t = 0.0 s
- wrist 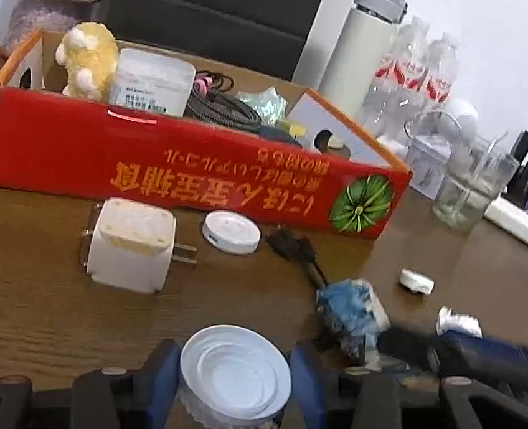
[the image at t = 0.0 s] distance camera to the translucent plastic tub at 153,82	356 mm
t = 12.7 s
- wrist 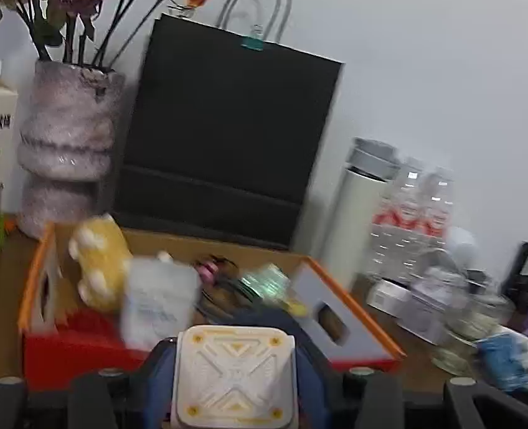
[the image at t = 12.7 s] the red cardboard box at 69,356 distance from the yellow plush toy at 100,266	158 mm
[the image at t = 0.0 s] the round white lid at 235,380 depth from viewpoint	138 mm
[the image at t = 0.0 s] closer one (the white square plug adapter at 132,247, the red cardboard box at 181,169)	the white square plug adapter
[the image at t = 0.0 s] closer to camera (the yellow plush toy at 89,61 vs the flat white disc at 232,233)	the flat white disc
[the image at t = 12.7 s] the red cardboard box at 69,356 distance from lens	293 mm
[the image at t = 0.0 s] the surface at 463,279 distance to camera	413 mm
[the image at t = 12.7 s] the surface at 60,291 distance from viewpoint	472 mm
